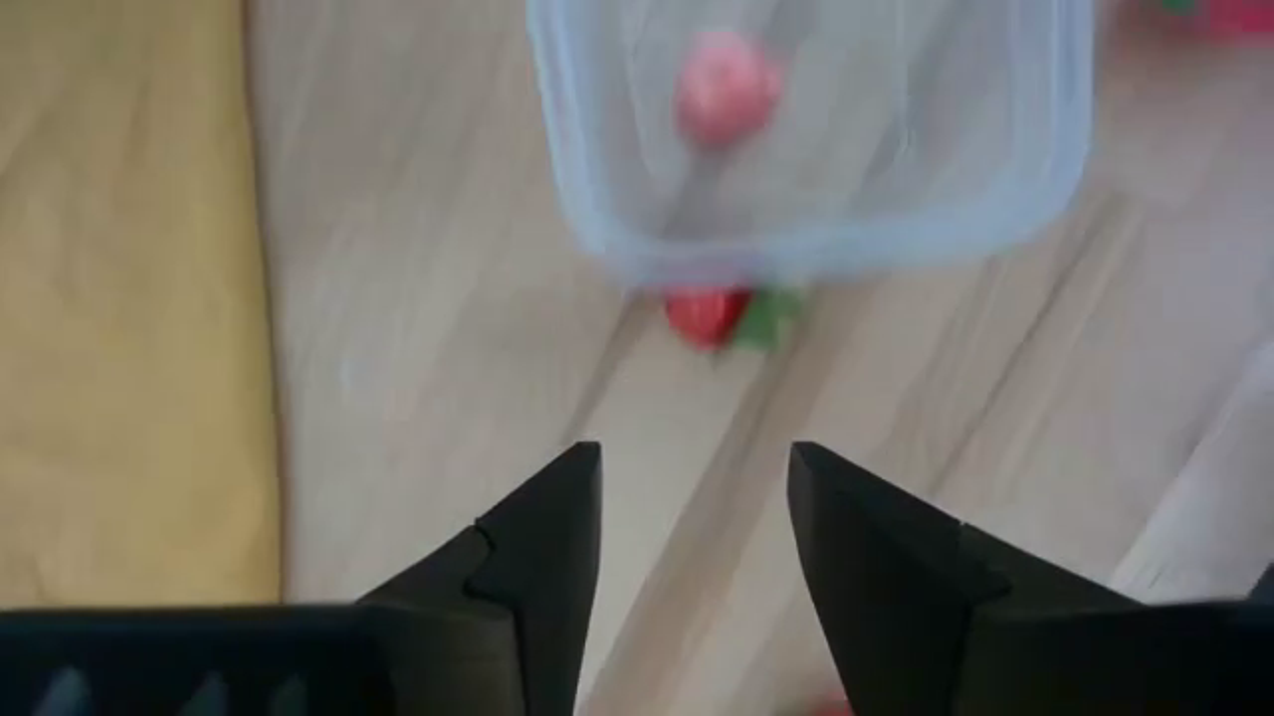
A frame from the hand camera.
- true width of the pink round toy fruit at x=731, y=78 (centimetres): 3.0
